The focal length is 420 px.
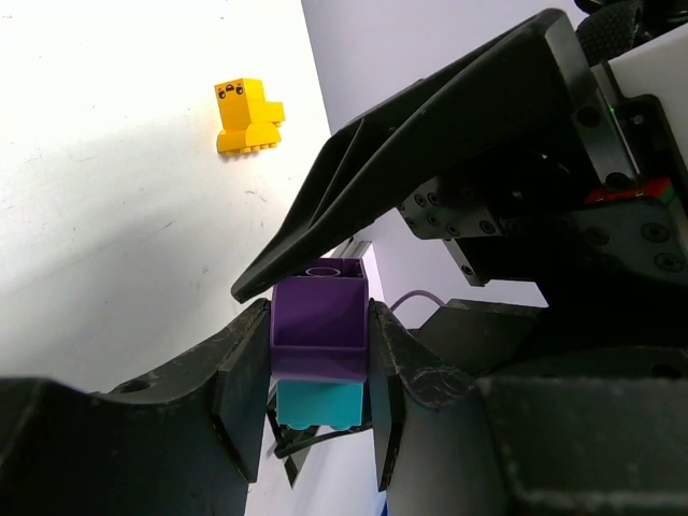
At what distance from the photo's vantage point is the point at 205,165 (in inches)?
14.30

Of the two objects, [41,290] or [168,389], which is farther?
[41,290]

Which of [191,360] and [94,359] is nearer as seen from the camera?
[191,360]

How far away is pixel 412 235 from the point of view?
2.368 feet

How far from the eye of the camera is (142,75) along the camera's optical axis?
30.3cm

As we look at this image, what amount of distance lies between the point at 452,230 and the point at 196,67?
0.958 ft

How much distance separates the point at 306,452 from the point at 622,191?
486 millimetres

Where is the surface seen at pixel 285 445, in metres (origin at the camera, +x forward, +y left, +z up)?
(0.444, 0.053, -0.194)

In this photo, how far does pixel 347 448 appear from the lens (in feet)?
2.073

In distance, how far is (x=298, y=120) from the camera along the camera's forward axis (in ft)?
1.709

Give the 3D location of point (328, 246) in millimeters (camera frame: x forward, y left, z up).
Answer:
(134, 2, 5)

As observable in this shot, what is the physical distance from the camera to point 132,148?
293mm

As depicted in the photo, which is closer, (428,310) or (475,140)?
(475,140)

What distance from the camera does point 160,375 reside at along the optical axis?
0.080 m

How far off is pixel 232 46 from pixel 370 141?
1.044 feet

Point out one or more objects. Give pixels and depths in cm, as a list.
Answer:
- teal lego (317, 403): 15.5 cm
- purple lego (318, 328): 13.8 cm

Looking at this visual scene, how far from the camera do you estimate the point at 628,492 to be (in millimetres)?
29
